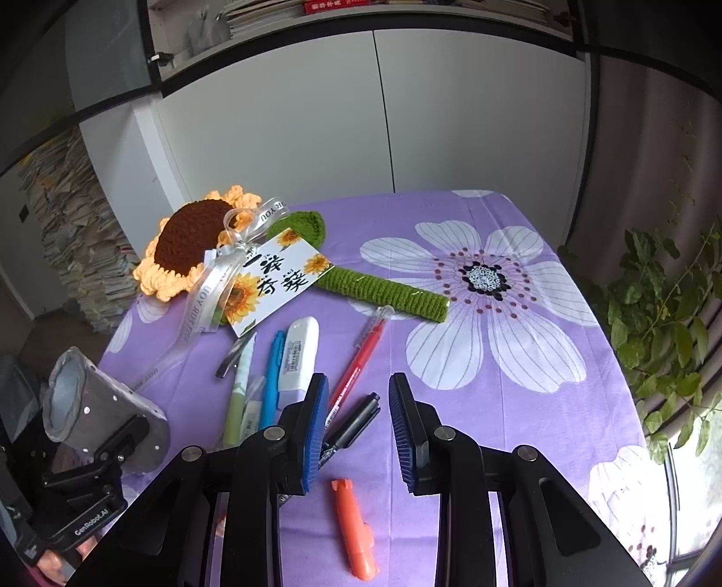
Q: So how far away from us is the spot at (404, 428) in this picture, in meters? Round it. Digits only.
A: 0.09
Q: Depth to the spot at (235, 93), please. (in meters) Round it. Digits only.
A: 0.42
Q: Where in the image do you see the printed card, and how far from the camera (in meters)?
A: (275, 280), 0.26m
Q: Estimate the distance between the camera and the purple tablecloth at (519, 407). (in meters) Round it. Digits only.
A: 0.16
